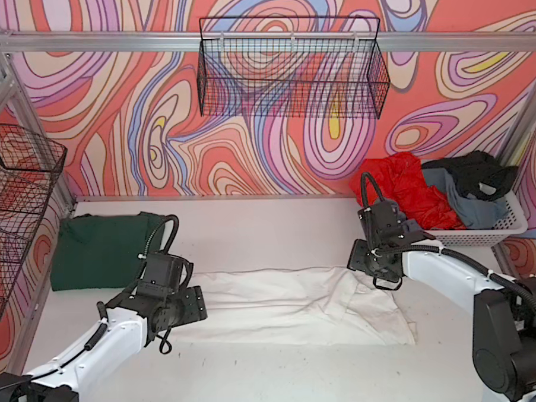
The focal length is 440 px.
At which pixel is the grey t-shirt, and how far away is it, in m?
(473, 212), 1.076 m
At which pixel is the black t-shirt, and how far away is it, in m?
(479, 176), 1.135 m
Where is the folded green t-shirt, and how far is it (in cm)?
(84, 256), 108.7 cm
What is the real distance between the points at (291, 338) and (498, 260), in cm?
60.3
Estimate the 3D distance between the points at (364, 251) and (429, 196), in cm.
37.7
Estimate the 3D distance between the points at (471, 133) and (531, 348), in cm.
77.7
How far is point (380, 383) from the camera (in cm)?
90.9
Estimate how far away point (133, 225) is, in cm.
114.3
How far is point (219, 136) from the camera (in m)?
1.14
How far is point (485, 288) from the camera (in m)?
0.56
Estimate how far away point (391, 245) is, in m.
0.73
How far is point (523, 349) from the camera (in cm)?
52.2
